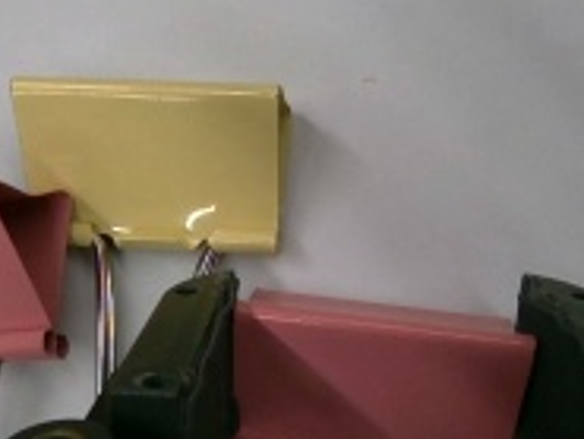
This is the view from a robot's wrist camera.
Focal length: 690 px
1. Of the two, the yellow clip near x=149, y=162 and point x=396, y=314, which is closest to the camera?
point x=396, y=314
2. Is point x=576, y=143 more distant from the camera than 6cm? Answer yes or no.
Yes.
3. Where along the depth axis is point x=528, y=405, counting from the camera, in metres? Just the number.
0.083
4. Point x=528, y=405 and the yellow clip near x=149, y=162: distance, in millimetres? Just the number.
66
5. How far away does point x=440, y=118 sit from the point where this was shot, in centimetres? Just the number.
12.1
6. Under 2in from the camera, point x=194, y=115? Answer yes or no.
No.
